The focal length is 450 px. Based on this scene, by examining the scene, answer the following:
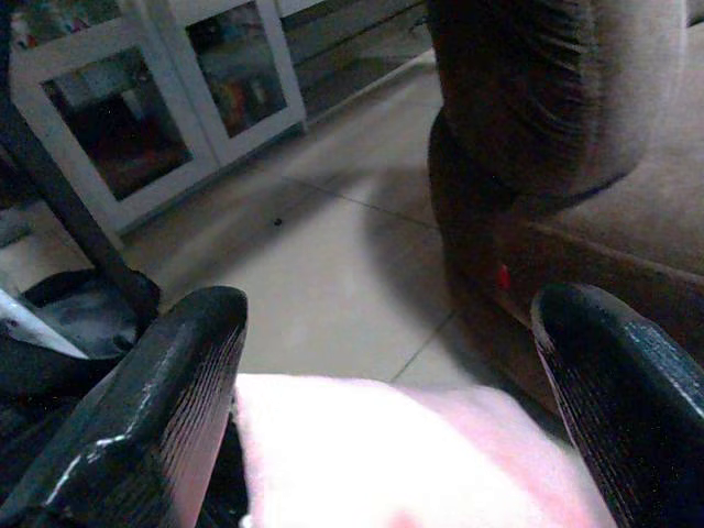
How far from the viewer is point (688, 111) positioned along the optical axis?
0.440 m

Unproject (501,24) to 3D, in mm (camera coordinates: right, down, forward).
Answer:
(116, -187, 351)

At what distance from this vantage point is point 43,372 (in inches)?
20.14

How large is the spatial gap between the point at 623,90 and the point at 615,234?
4.58 inches

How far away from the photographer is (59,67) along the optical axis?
982mm

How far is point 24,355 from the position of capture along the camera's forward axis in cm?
51.0

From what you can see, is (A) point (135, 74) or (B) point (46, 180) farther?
(A) point (135, 74)

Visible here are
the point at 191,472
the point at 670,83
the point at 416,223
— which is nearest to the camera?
the point at 191,472

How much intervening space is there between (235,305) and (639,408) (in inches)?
2.86

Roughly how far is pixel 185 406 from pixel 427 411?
453mm

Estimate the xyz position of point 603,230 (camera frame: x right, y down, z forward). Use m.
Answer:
(0.215, -0.028, 0.386)

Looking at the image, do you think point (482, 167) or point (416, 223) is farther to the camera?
point (416, 223)

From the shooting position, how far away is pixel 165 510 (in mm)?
62

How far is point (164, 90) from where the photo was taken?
3.757 feet

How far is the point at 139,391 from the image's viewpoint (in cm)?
6.2

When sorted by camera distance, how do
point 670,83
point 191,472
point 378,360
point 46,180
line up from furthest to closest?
1. point 378,360
2. point 46,180
3. point 670,83
4. point 191,472

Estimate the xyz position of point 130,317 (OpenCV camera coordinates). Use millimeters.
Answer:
(-346, 84, 694)

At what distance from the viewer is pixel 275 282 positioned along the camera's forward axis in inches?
37.88

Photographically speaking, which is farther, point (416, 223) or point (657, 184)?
point (416, 223)

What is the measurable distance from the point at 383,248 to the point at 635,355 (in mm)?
909

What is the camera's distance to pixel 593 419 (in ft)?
0.254

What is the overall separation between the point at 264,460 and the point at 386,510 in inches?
4.86

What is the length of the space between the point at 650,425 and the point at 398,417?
0.429m
